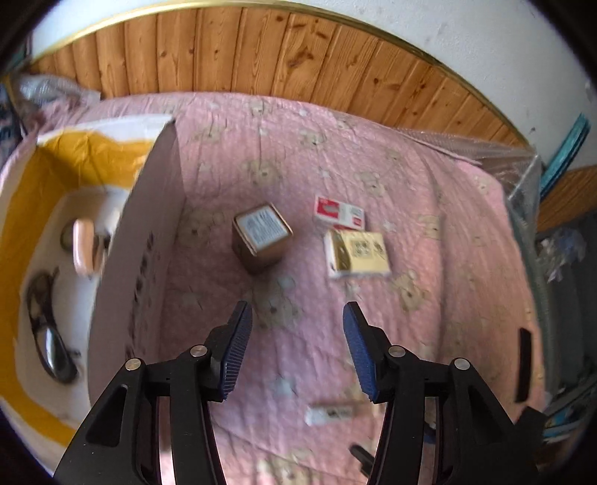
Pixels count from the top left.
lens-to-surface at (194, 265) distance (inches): 9.1
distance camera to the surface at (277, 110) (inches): 15.9
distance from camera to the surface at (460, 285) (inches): 12.1
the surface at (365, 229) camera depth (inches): 12.0
